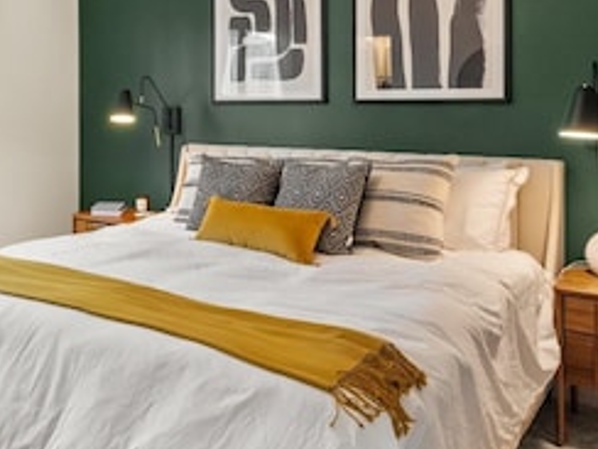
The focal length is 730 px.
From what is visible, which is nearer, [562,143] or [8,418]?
[8,418]

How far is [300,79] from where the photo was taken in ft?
13.6

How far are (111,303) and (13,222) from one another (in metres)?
2.77

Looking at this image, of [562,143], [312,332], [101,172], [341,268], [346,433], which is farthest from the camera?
[101,172]

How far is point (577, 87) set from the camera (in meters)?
3.54

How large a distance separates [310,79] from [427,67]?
0.65 meters

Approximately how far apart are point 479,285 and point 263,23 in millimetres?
2111

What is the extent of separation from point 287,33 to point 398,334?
95.1 inches

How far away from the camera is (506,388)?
2584 mm

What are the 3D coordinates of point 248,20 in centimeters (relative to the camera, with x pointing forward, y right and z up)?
(425, -30, 120)

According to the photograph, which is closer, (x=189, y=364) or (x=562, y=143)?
(x=189, y=364)

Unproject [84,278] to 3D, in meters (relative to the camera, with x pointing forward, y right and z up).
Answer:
(2.48, -0.74, -0.19)

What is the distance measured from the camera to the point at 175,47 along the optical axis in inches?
179

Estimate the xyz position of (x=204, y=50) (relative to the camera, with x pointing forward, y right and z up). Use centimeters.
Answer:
(444, -58, 108)

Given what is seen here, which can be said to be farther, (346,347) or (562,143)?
(562,143)

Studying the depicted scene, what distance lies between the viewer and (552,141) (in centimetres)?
365

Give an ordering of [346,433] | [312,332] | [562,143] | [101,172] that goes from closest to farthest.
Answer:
[346,433], [312,332], [562,143], [101,172]

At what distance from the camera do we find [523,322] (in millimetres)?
2957

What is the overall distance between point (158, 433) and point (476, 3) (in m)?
2.66

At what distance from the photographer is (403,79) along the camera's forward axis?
388cm

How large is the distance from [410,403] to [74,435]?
2.85 feet

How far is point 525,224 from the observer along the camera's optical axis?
144 inches

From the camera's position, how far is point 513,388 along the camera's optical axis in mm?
2665
